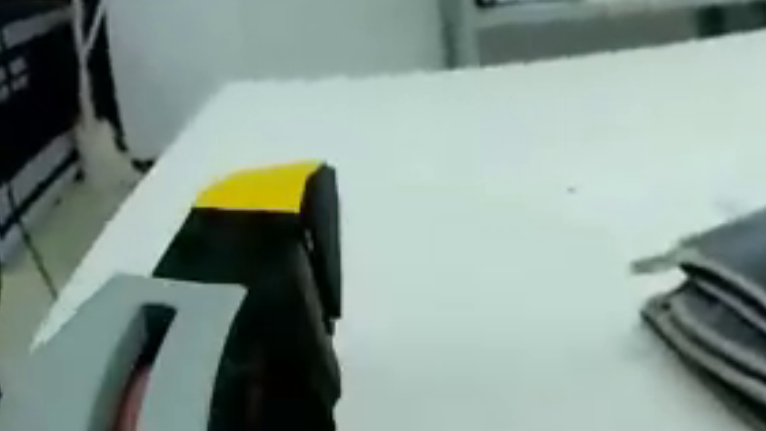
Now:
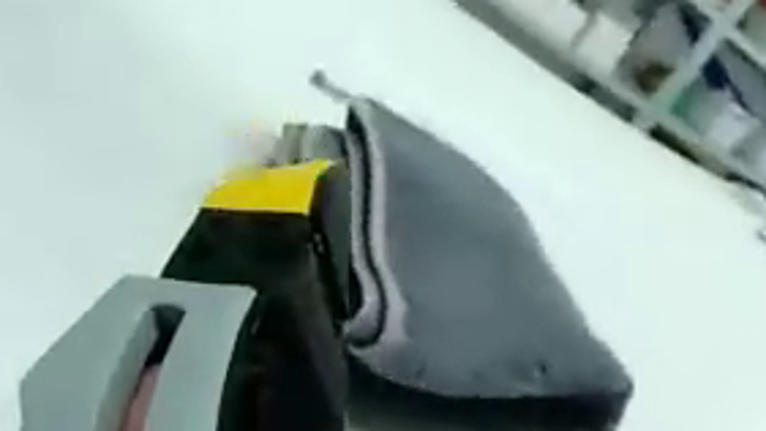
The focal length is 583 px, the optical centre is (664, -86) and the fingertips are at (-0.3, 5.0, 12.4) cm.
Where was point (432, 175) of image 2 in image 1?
out of view
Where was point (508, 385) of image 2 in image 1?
out of view
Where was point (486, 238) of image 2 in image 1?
out of view
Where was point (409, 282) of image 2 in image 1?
out of view
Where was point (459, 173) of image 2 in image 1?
out of view
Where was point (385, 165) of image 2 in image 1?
[751, 279]
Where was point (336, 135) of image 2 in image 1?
[685, 289]
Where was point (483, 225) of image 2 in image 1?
out of view
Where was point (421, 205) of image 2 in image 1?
out of view
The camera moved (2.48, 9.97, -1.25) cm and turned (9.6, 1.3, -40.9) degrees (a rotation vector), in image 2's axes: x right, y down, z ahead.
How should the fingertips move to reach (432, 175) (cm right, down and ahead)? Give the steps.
Same point in image 1: out of view, so can't triangulate
Estimated depth ≈ 28.2 cm
Right of the camera ≈ -12.9 cm
Down from the camera ≈ 14.6 cm
Offset = (right, down, depth) - fingertips = (-12.9, 14.6, 28.2) - (-0.3, 5.0, 12.4) = (-12.6, 9.6, 15.8) cm
Between the fingers? no
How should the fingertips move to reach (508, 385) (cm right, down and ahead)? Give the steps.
Same point in image 1: out of view, so can't triangulate
Estimated depth ≈ 16.9 cm
Right of the camera ≈ -6.2 cm
Down from the camera ≈ 18.9 cm
Offset = (right, down, depth) - fingertips = (-6.2, 18.9, 16.9) - (-0.3, 5.0, 12.4) = (-5.9, 13.9, 4.5) cm
Between the fingers? no
